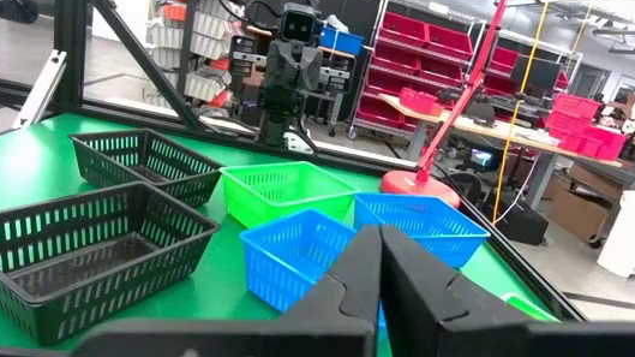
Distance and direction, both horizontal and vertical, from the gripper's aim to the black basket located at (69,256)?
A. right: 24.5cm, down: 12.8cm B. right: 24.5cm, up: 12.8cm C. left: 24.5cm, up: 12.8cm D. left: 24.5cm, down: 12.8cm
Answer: D. left: 24.5cm, down: 12.8cm
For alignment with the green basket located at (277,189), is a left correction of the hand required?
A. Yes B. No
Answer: A. Yes
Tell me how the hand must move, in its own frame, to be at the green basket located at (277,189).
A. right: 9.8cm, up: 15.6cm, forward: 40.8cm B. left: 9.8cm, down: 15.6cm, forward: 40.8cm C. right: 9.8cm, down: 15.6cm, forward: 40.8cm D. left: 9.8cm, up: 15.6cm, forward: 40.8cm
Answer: B. left: 9.8cm, down: 15.6cm, forward: 40.8cm
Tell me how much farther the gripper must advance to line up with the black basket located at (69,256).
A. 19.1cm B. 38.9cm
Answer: A. 19.1cm
